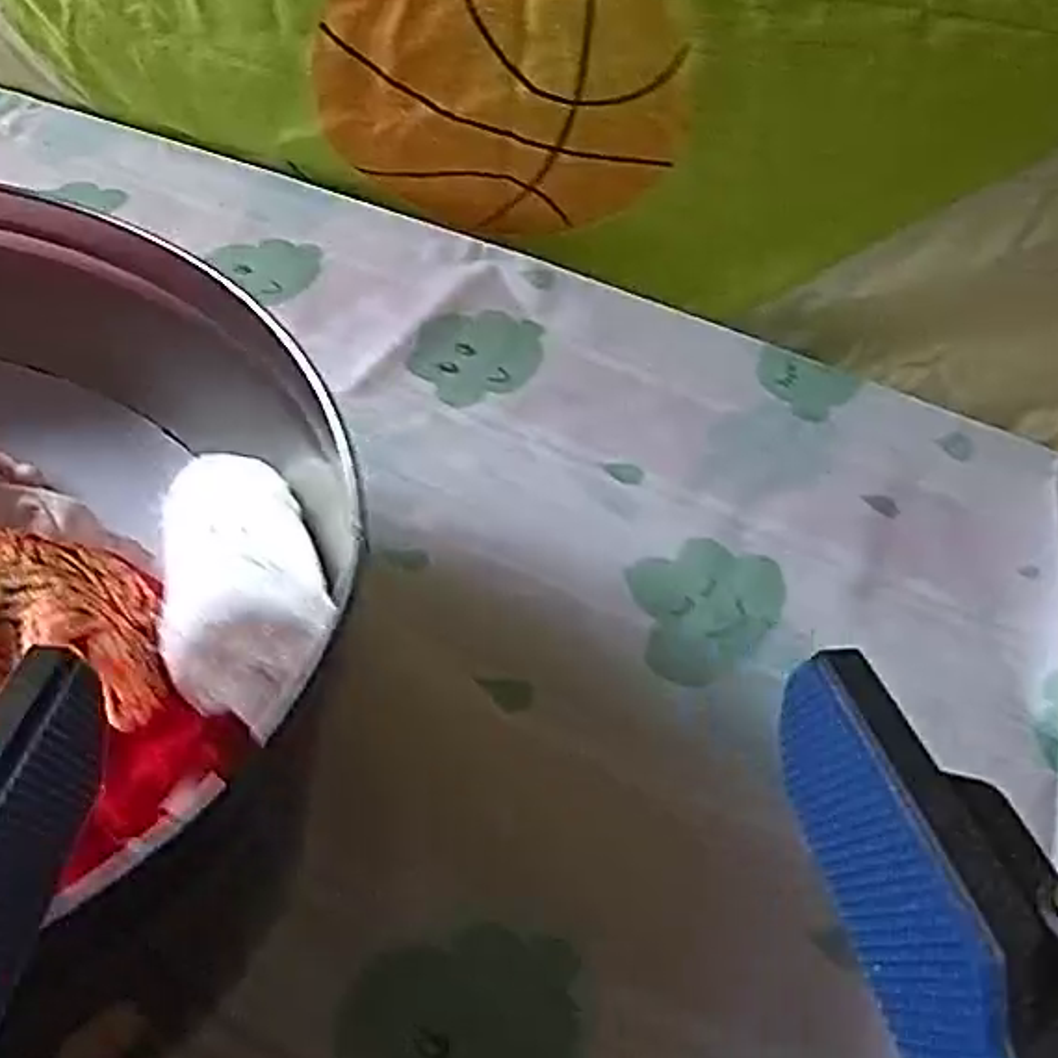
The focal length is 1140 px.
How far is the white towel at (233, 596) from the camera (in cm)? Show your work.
True size ≈ 3.1 cm
Endpoints: (163, 598), (330, 594)
Size in pixels = √((330 − 163)² + (598 − 594)²) = 167 px
Depth = focal length × true size ÷ size in pixels = 1140 × 3.1 ÷ 167 = 21.2 cm
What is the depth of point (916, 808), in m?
0.086
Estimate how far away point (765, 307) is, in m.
0.432
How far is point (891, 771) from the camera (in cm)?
9.2
